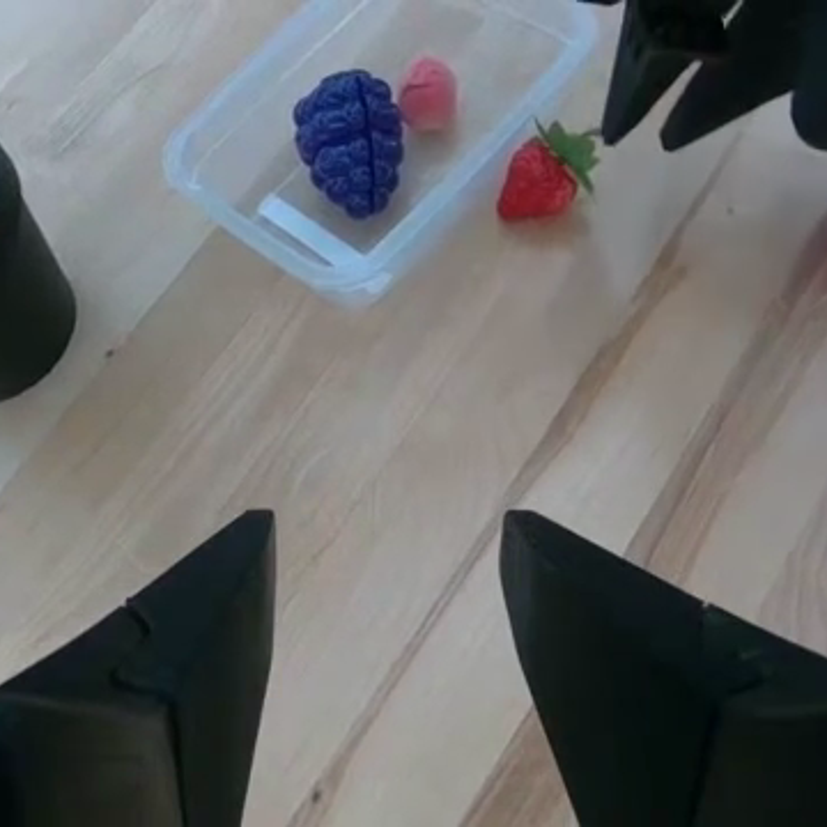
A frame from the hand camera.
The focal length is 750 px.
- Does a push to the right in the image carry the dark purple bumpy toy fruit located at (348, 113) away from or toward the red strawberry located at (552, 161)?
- Toward
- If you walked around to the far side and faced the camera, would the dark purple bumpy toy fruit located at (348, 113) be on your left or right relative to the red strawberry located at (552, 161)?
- Right
